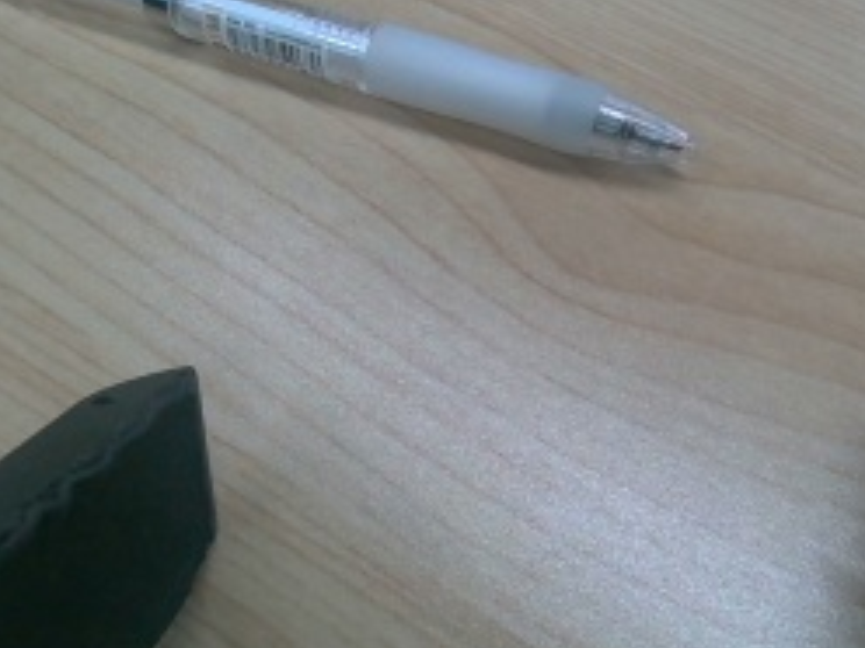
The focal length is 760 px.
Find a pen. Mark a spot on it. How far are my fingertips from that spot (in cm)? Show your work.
Where the fingertips would meet: pixel (568, 395), depth: about 11.2 cm
Pen: pixel (402, 64), depth: about 12.2 cm
Ahead = object depth - fingertip depth = 12.2 - 11.2 = 1.0 cm
Right of the fingertips: about -2.6 cm
Down from the fingertips: about -5.3 cm
Total distance = sqrt(ahead^2 + right^2 + down^2) = sqrt(1.0^2 + (-2.6)^2 + (-5.3)^2) = 6.0 cm
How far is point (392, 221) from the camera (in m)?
0.12
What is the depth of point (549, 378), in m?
0.11
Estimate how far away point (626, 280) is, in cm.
11.4
